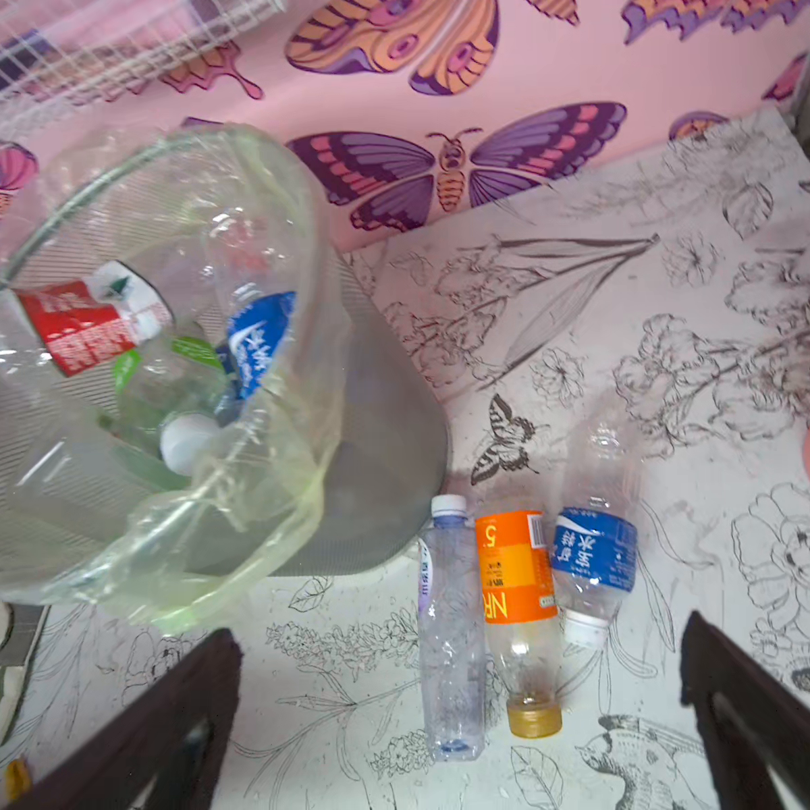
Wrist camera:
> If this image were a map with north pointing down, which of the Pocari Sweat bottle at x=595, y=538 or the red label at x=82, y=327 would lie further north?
the Pocari Sweat bottle
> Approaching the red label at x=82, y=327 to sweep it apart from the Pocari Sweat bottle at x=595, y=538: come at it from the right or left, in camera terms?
right
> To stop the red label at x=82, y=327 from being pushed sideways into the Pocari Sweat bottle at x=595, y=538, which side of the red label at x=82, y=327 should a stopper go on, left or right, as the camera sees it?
right
